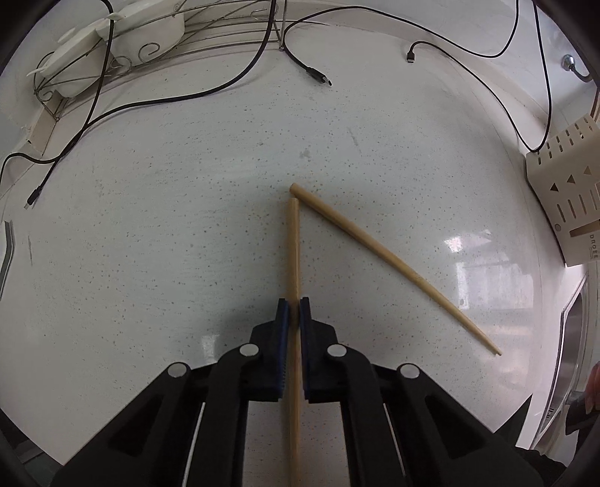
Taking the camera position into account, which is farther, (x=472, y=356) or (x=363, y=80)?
(x=363, y=80)

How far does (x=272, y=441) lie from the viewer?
0.114 m

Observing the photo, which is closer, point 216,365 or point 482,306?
point 216,365

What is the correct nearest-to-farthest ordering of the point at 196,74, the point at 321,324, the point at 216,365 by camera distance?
the point at 216,365 < the point at 321,324 < the point at 196,74

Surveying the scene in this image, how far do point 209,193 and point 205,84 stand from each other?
11.8 centimetres

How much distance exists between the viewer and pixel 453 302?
0.474 feet

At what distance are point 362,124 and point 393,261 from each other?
0.112 meters

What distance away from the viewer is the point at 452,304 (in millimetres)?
143

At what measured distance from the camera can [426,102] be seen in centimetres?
18.3

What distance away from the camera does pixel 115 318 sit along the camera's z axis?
0.116 meters

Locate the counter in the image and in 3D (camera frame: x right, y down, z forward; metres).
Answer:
[150, 225], at (-0.097, -0.017, 0.130)

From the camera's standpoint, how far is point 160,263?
0.417 ft

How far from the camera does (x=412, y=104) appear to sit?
0.178 m

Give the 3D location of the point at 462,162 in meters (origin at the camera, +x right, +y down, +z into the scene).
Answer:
(0.164, -0.088, 0.172)

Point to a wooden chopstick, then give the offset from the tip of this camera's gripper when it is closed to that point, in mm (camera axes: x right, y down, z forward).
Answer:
(293,255), offset (-2, -32, 7)

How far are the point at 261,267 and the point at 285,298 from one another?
0.023 meters

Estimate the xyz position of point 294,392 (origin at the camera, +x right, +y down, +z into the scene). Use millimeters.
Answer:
(-2, 87, 123)

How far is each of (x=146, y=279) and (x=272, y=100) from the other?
0.539 feet

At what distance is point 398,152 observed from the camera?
6.37 inches

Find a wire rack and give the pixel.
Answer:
(210, 41)
